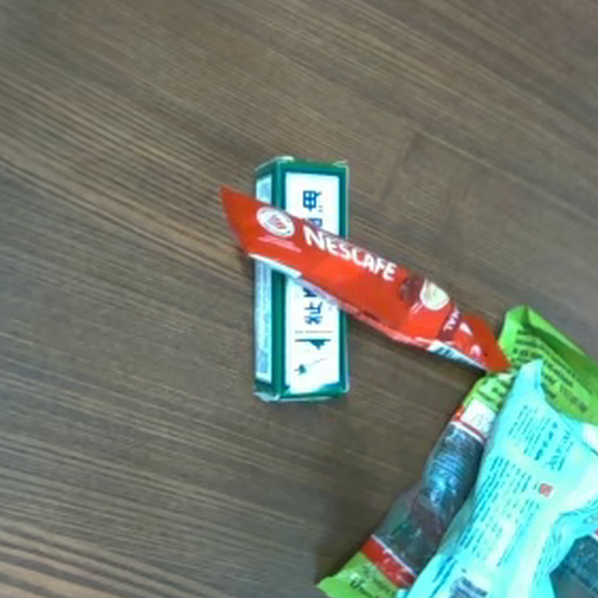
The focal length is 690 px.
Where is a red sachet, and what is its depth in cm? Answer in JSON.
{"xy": [380, 291], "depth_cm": 28.4}
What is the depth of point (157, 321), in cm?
28.3
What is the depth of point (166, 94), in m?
0.287
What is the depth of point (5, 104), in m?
0.266
